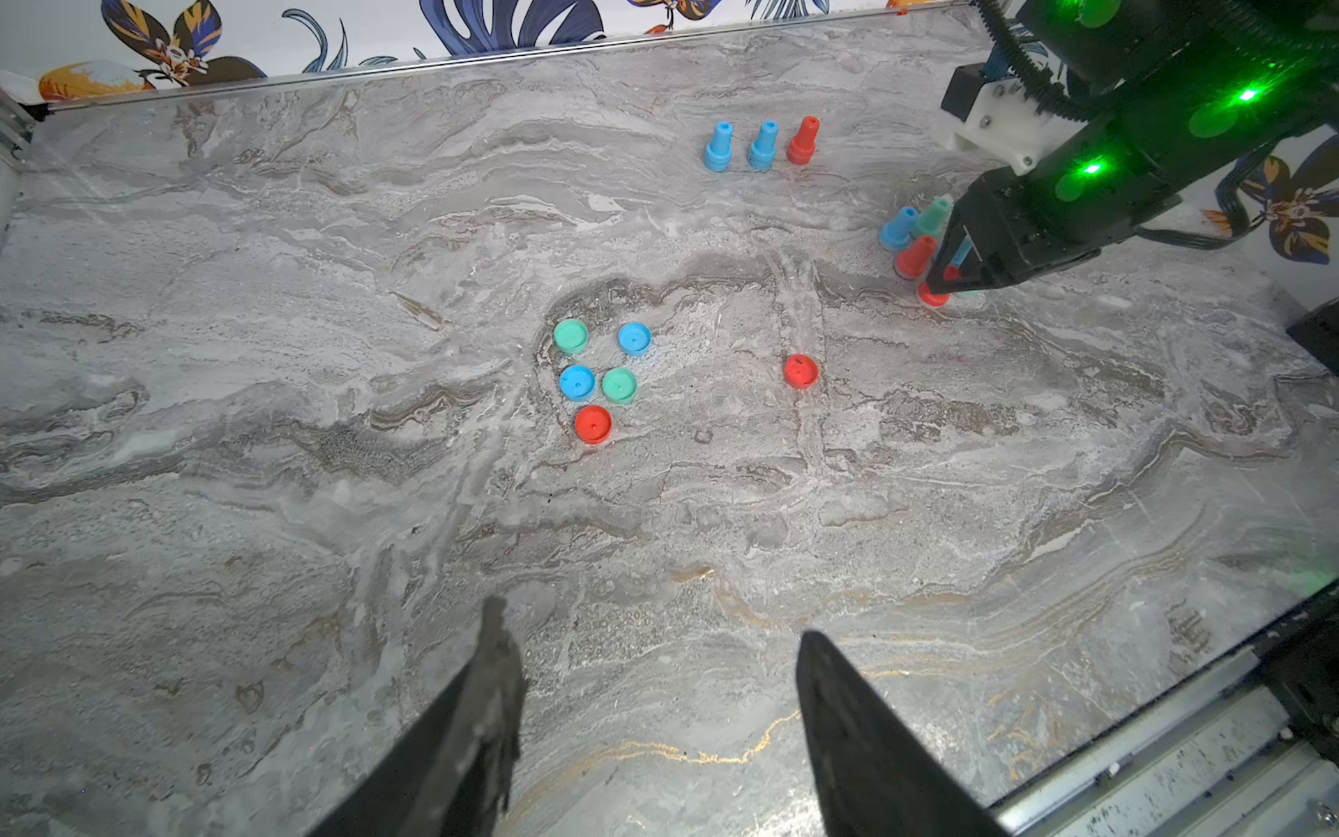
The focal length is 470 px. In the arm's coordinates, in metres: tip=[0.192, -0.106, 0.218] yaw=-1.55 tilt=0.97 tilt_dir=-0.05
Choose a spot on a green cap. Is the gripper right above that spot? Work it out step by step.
Green cap: pixel (621, 381)
Spot straight below the gripper: (622, 665)
Gap right in the image ≈ -0.008 m
Gap up in the image ≈ 0.178 m
Image right, in the arm's axes = (cos(yaw), sin(yaw)) = (cos(-1.55), sin(-1.55)) = (0.021, -1.000)
Image up, in the arm's axes = (-sin(yaw), cos(yaw)) = (1.000, 0.021)
Move = gap right * image right + gap up * image up = -0.008 * (0.021, -1.000) + 0.178 * (1.000, 0.021) = (0.178, 0.012) m
New position = tip + move = (0.192, -0.106) + (0.178, 0.012) = (0.370, -0.094) m
Length of the move = sqrt(0.178^2 + 0.012^2) = 0.178 m
Lined up (within 0.02 m)? 0.178 >= 0.02, so no
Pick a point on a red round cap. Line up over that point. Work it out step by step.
Red round cap: pixel (802, 370)
Spot straight below the gripper: (622, 665)
Gap right in the image ≈ 0.137 m
Gap up in the image ≈ 0.196 m
Image right, in the arm's axes = (cos(yaw), sin(yaw)) = (cos(-1.55), sin(-1.55)) = (0.021, -1.000)
Image up, in the arm's axes = (-sin(yaw), cos(yaw)) = (1.000, 0.021)
Move = gap right * image right + gap up * image up = 0.137 * (0.021, -1.000) + 0.196 * (1.000, 0.021) = (0.199, -0.133) m
New position = tip + move = (0.192, -0.106) + (0.199, -0.133) = (0.391, -0.239) m
Length of the move = sqrt(0.199^2 + (-0.133)^2) = 0.239 m
Lined up already (within 0.02 m)? 0.239 >= 0.02, so no
